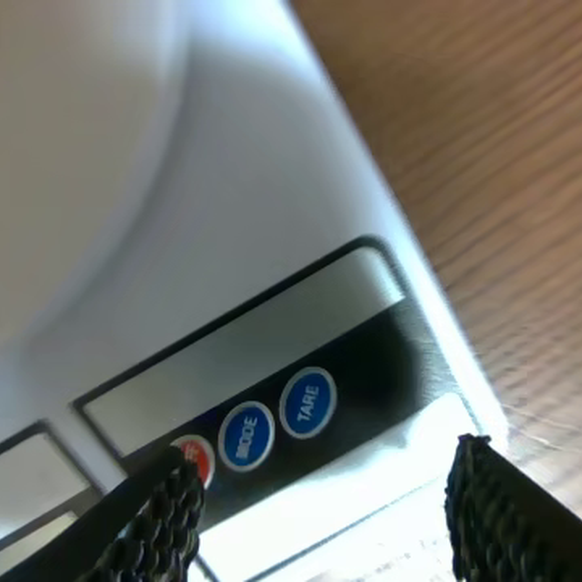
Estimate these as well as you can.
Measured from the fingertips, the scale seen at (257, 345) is 2.7 centimeters away.
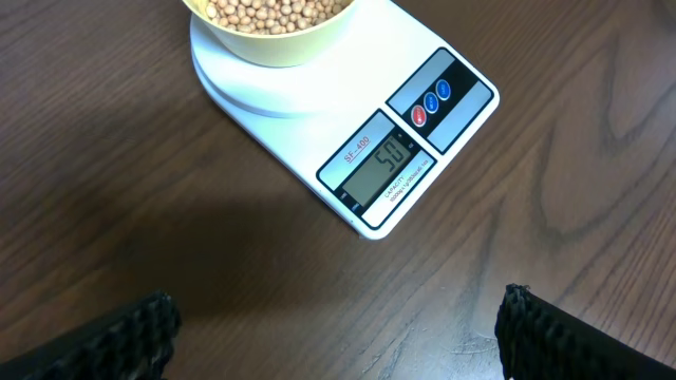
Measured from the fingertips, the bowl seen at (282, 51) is 16.9 centimeters away.
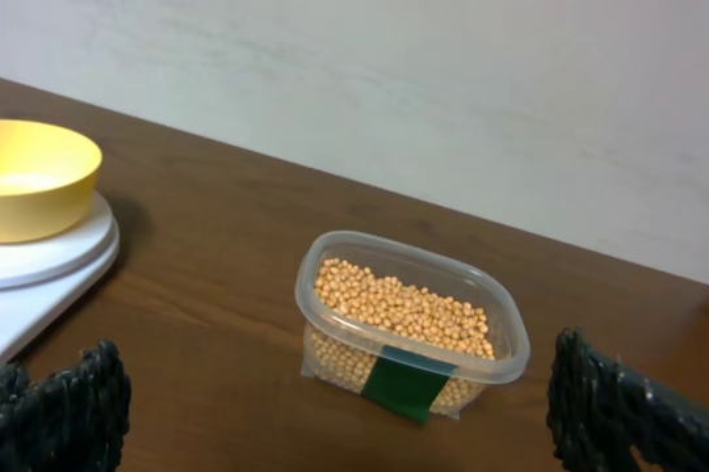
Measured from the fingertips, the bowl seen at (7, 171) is 35.4 centimeters away.
